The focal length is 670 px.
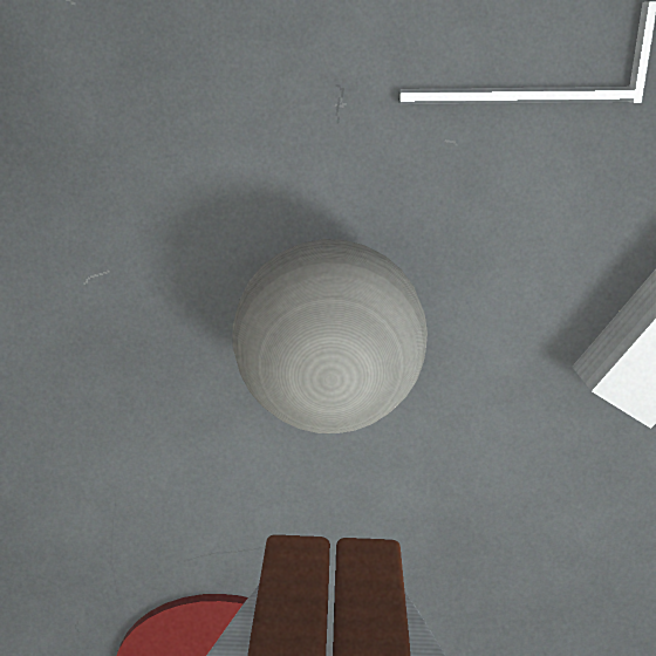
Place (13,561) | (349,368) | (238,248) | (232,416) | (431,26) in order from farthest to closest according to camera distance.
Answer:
(13,561)
(232,416)
(238,248)
(431,26)
(349,368)

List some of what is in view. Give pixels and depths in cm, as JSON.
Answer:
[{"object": "hex key", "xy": [551, 91], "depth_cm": 19.5}, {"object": "ball", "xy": [329, 336], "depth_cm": 16.8}]

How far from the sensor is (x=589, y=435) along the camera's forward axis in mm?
244

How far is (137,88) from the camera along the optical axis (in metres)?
0.196

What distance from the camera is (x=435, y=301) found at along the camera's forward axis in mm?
223

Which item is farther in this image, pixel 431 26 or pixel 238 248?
pixel 238 248

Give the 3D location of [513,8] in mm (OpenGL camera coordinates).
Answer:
(53, 91, -189)

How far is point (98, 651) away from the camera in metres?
0.282

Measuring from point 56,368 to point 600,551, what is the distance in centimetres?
21.8

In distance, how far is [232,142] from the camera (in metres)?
0.203

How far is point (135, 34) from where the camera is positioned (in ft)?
0.626

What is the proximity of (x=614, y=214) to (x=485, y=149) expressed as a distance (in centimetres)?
4.8

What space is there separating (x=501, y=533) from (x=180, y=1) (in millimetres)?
216

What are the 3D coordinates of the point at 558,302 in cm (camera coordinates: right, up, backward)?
(7.7, 0.8, -22.4)

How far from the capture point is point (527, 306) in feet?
0.736

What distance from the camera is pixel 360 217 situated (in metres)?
0.212

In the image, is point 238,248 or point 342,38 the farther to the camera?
point 238,248

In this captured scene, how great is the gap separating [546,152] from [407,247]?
0.051 m
